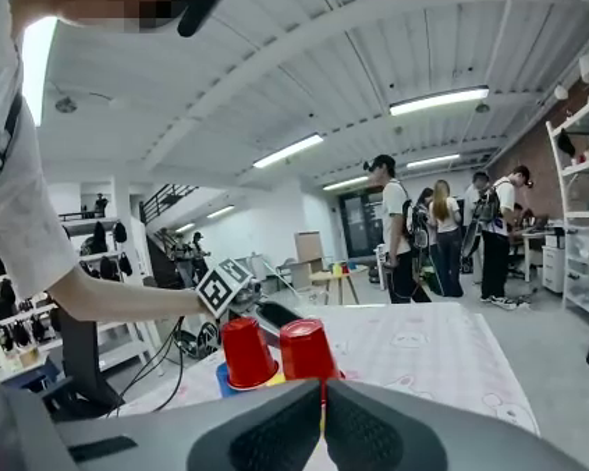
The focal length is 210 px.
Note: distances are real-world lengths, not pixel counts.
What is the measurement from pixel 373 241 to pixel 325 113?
10.247 feet

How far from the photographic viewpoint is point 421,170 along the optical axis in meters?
4.857

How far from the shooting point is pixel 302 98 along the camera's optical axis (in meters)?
2.566

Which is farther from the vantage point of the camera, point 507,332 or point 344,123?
point 344,123

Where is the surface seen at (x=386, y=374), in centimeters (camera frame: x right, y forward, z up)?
(15.3, 28.4, -23.2)

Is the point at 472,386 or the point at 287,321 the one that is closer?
the point at 472,386

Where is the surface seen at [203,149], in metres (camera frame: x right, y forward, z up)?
(-1.484, 3.362, 1.422)

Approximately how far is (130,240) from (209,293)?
3.217 m

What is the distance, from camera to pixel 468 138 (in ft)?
12.175

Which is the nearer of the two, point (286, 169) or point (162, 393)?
point (162, 393)

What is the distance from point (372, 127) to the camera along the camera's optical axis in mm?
3268

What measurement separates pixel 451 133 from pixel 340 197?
114.57 inches

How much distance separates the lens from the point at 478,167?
14.417 ft

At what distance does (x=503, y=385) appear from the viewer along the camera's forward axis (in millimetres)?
167

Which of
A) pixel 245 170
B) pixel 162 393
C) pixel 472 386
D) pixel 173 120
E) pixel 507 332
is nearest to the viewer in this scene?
pixel 472 386

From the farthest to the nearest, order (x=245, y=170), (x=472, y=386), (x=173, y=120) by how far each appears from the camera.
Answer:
(x=245, y=170), (x=173, y=120), (x=472, y=386)

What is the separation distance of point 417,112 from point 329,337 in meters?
3.696

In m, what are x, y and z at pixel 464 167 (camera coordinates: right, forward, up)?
(4.343, 4.492, 1.983)

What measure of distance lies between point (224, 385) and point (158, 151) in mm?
3485

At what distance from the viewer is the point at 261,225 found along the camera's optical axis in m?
5.142

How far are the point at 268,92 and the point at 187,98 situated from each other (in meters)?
0.915

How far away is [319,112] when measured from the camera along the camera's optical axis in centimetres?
292.0

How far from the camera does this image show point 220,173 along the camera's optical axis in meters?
4.409
